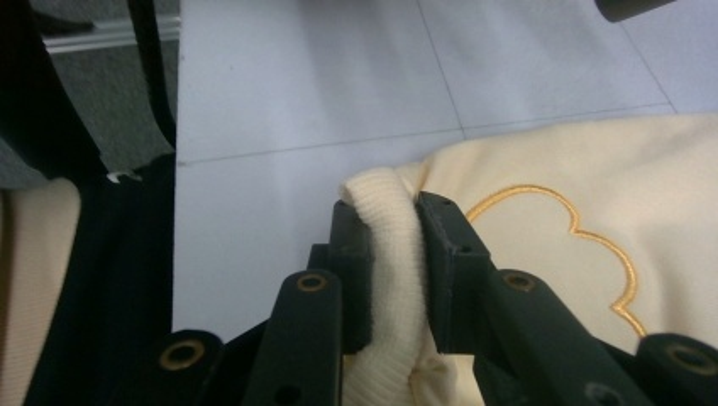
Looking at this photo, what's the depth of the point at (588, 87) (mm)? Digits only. 156
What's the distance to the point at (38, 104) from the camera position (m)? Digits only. 0.267
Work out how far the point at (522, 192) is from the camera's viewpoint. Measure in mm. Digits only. 127
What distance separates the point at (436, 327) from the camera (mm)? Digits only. 79
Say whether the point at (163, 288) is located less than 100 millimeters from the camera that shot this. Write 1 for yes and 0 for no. 0
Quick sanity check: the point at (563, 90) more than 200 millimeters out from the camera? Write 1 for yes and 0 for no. 0
